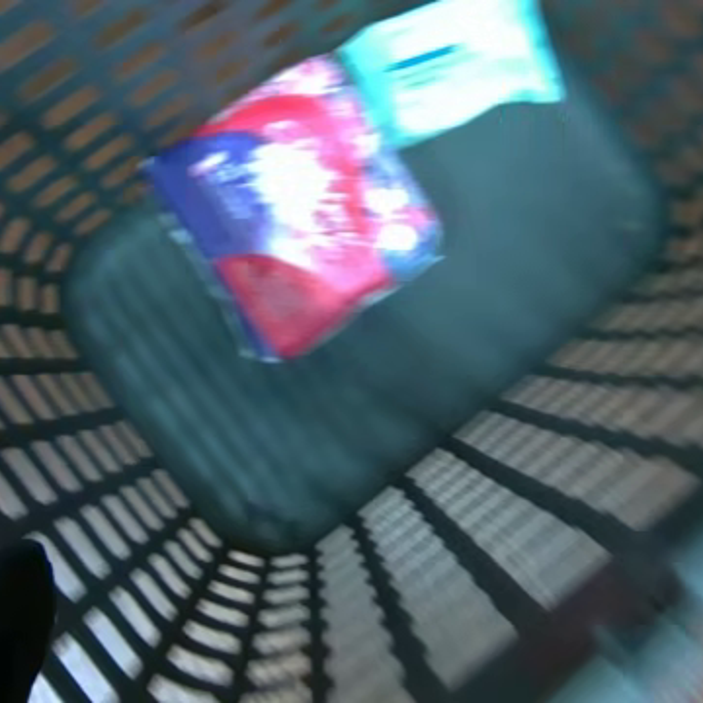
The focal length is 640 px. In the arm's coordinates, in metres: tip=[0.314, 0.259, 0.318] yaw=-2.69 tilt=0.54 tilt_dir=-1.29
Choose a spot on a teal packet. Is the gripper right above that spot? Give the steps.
Teal packet: at (454, 59)
Going straight down, the gripper lands at: (320, 446)
Error right in the image ≈ 0.076 m
Error up in the image ≈ 0.237 m
Image right, in the arm's axes = (cos(yaw), sin(yaw)) = (cos(-2.69), sin(-2.69)) = (-0.900, -0.436)
Image up, in the arm's axes = (-sin(yaw), cos(yaw)) = (0.436, -0.900)
Move = error right × image right + error up × image up = 0.076 × (-0.900, -0.436) + 0.237 × (0.436, -0.900) = (0.035, -0.246) m
New position = tip + move = (0.314, 0.259) + (0.035, -0.246) = (0.349, 0.013) m
Length of the move = √(0.035² + (-0.246)²) = 0.248 m
Lined up (within 0.02 m)? 0.248 ≥ 0.02, so no
